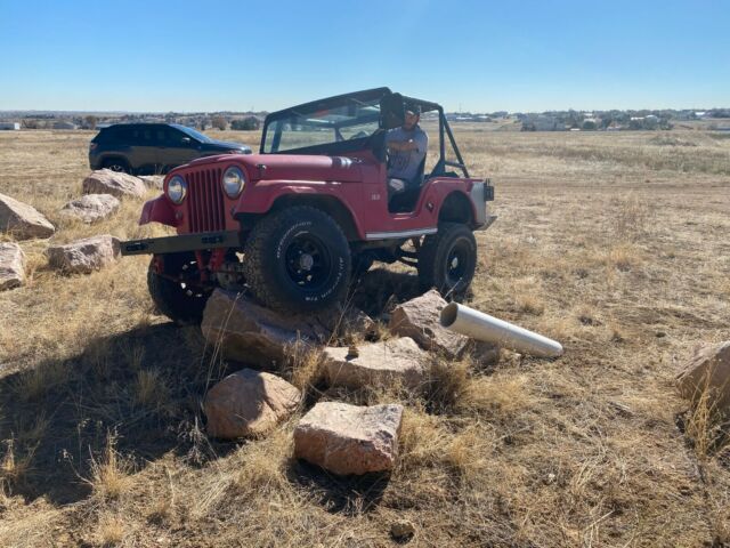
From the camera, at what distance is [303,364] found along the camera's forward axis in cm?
430

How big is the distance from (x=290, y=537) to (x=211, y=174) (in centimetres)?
292

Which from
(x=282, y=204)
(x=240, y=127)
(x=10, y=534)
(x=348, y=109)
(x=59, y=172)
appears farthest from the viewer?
(x=240, y=127)

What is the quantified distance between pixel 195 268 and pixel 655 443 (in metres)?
4.05

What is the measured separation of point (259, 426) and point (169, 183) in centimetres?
241

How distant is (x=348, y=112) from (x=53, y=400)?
12.2 feet

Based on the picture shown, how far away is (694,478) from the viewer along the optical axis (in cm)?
331

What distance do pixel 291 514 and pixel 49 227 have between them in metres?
7.77

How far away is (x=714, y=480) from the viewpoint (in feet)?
10.8

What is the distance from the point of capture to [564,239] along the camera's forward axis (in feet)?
32.6

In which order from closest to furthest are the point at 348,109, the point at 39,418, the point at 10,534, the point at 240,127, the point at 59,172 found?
the point at 10,534 → the point at 39,418 → the point at 348,109 → the point at 59,172 → the point at 240,127

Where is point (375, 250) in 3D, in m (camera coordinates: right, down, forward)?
(0.11, -0.24, 6.29)

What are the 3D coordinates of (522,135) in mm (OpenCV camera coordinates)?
(16088, -14114, 61125)

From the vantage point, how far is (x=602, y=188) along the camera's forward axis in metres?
17.8

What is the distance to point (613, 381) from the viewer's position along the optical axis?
4531mm

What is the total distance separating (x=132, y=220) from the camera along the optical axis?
32.4 feet

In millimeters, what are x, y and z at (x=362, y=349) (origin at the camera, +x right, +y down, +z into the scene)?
(-21, 563, 4457)

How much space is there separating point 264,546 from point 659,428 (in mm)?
2593

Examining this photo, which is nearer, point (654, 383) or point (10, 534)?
point (10, 534)

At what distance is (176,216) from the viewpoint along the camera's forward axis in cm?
518

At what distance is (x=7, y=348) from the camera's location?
200 inches

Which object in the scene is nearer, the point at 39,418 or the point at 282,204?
the point at 39,418
